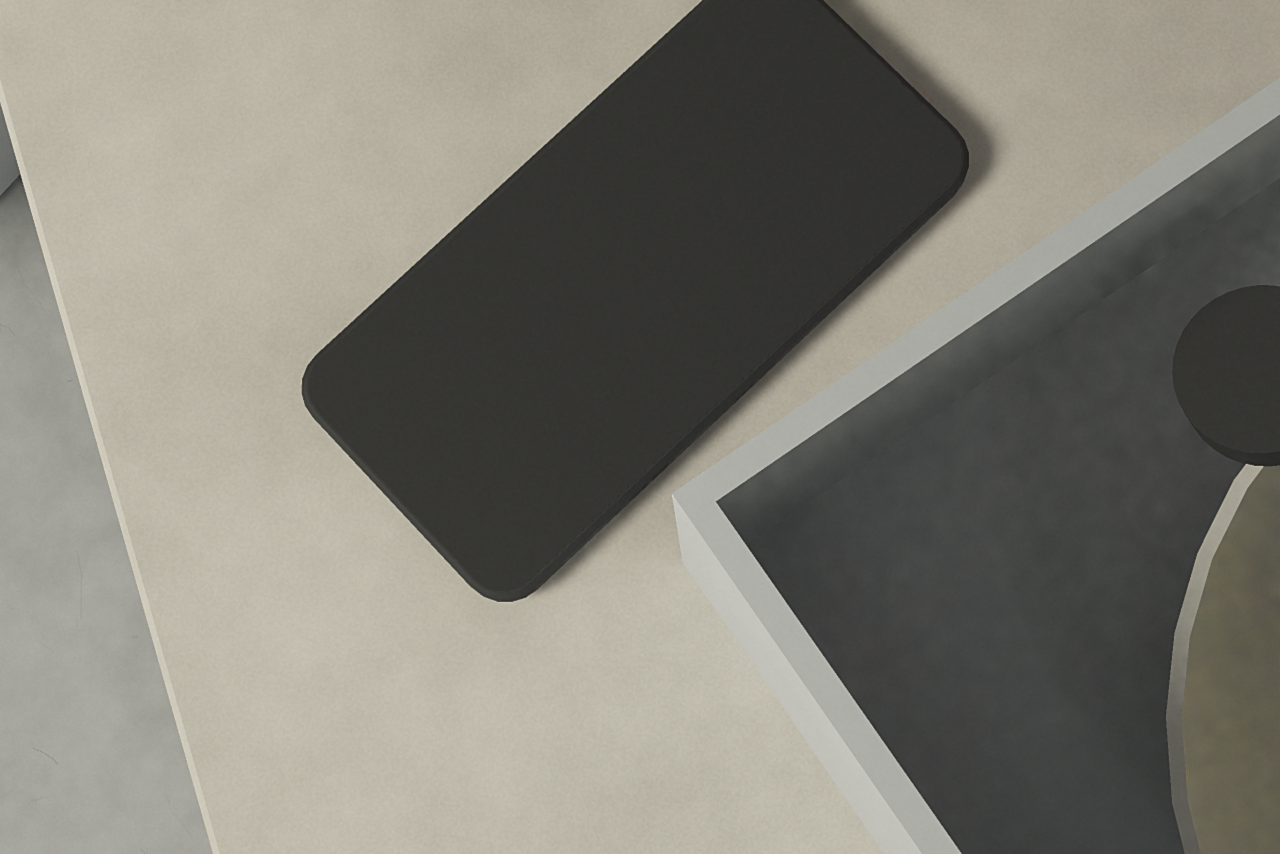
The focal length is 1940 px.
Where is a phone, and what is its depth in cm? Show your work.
Position in the image: (632, 283)
Endpoints: (393, 503), (875, 51)
Size in pixels = √((875 − 393)² + (503 − 51)²) = 661 px
Physical size ≈ 15.7 cm
Distance = focal length × physical size ÷ size in pixels = 1940 × 15.7 ÷ 661 = 46.1 cm
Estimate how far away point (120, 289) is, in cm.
46.9
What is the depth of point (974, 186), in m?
0.465
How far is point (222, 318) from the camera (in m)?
0.467
